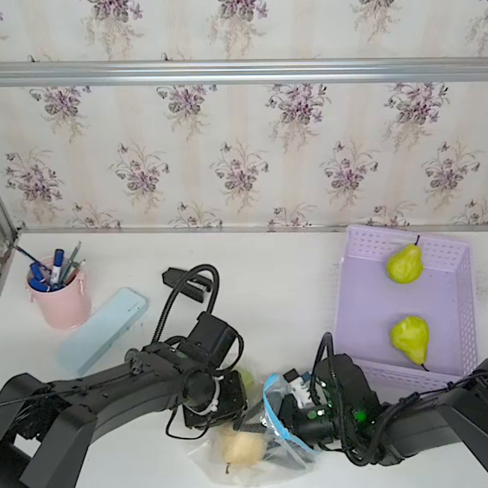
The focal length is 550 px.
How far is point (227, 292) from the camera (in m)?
1.115
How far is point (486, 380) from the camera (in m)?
0.587
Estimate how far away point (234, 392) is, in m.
0.833
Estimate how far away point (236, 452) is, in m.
0.832
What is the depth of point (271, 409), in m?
0.756
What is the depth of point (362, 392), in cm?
77.1
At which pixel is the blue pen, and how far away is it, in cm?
(59, 254), 101.6 cm
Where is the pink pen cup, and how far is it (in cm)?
(66, 306), 105.7 cm
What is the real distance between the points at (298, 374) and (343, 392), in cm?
17.1
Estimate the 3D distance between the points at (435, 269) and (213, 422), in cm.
59.4
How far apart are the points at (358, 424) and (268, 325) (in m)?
0.356
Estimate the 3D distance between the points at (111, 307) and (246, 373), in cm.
31.6
